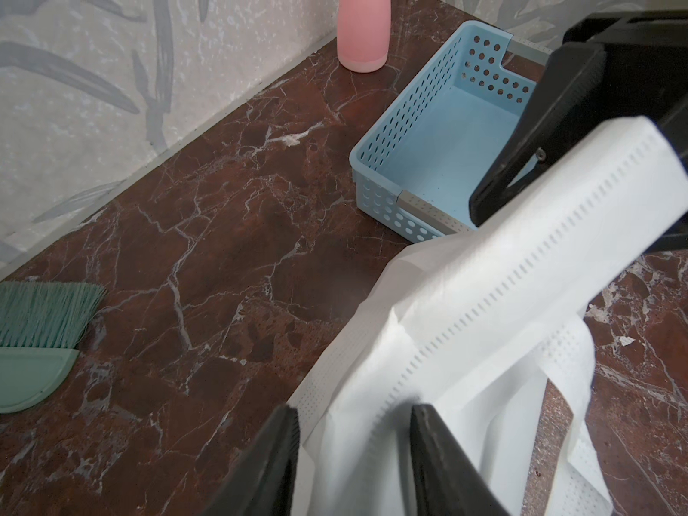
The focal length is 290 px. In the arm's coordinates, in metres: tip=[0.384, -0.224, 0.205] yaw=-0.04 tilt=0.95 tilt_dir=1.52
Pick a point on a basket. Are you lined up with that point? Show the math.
Basket: pixel (422, 158)
Going straight down, the gripper lands at: (354, 419)
Offset right in the image ≈ 0.098 m
Offset up in the image ≈ 0.294 m
Image right, in the arm's axes = (cos(yaw), sin(yaw)) = (cos(-0.04), sin(-0.04)) = (0.999, -0.040)
Image up, in the arm's axes = (-sin(yaw), cos(yaw)) = (0.040, 0.999)
Move = offset right × image right + offset up × image up = 0.098 × (0.999, -0.040) + 0.294 × (0.040, 0.999) = (0.110, 0.290) m
Goal = tip + move = (0.384, -0.224) + (0.110, 0.290) = (0.494, 0.066) m
Distance to move = √(0.110² + 0.290²) = 0.310 m
Lined up (within 0.02 m)? 0.310 ≥ 0.02, so no
